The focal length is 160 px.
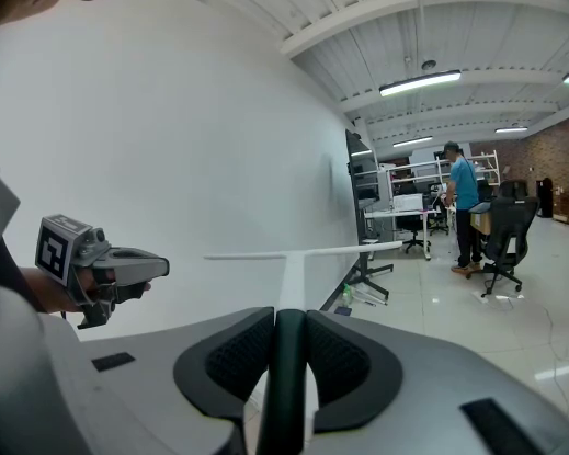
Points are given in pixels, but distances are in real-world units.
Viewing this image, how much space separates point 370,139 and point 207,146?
384.7 centimetres

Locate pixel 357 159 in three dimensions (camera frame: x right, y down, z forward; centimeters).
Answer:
(68.0, -63.9, 139.3)

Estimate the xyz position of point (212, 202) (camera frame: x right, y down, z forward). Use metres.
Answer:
(-0.342, -0.118, 0.747)

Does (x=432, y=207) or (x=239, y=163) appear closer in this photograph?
(x=239, y=163)

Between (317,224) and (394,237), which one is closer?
(317,224)

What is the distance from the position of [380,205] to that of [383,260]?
982mm

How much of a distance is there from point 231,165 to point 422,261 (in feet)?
8.929

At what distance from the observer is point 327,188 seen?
67.87 inches

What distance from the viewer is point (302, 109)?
143.0 centimetres

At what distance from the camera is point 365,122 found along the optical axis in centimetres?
326.1

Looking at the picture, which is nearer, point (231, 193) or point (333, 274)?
point (231, 193)

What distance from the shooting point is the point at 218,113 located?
766mm

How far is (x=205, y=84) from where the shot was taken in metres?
0.690

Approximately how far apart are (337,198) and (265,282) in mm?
1380

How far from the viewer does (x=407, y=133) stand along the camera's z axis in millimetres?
3746

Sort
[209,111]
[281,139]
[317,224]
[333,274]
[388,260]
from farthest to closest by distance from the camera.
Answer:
[388,260] → [333,274] → [317,224] → [281,139] → [209,111]

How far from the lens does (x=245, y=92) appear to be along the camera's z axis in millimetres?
899

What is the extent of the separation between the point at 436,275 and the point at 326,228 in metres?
1.574

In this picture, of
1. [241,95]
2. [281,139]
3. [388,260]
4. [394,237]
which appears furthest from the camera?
[394,237]

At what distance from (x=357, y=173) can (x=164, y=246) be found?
4.872 feet

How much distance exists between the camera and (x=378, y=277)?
1.930 metres

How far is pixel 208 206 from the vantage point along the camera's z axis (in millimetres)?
732

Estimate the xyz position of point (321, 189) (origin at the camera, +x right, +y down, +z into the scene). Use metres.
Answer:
(0.375, -0.390, 1.621)
